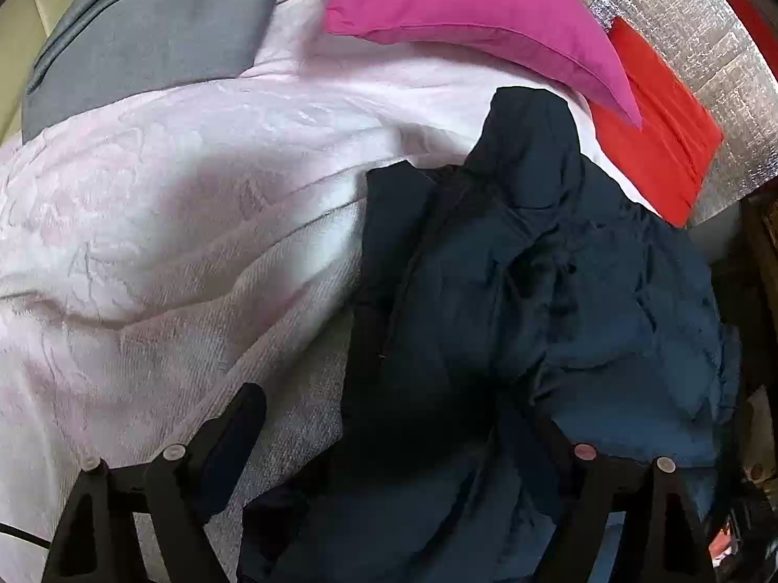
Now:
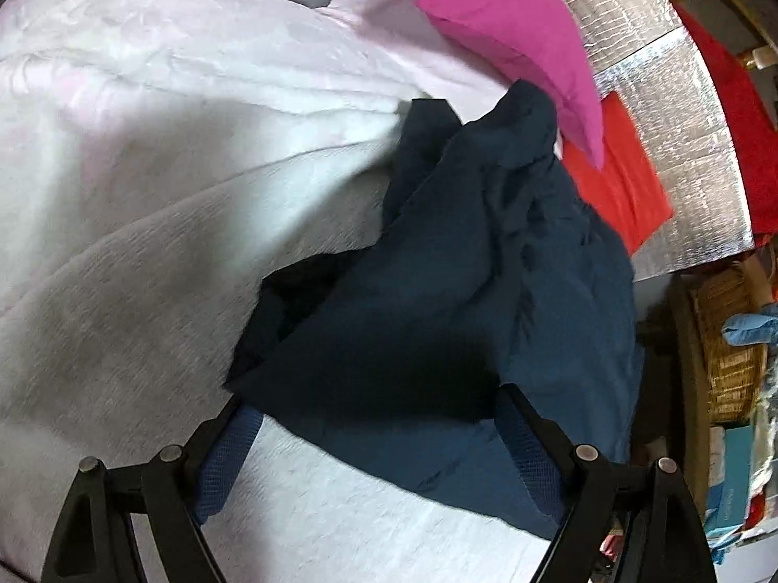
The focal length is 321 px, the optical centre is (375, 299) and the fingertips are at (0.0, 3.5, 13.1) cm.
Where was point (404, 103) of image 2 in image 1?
[361, 179]
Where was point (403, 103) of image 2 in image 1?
[360, 179]
